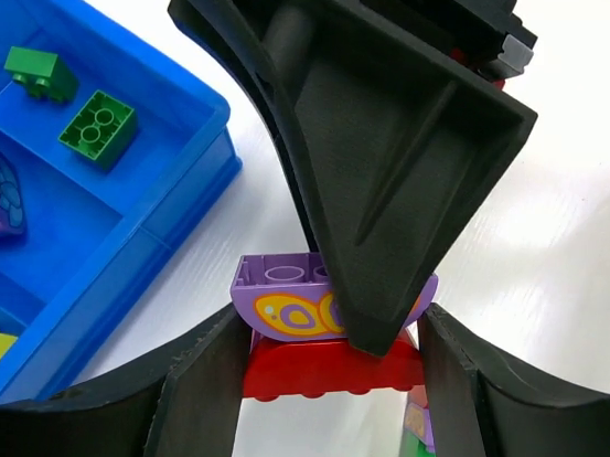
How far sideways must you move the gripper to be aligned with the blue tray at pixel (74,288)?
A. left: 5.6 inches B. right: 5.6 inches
A. left: 5.6 inches
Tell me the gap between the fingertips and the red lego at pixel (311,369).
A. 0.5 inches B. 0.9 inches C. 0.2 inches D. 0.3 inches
B. 0.9 inches
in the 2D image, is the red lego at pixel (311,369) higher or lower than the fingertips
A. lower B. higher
A. lower
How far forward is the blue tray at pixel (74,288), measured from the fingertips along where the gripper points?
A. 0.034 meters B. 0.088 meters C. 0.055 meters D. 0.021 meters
C. 0.055 meters
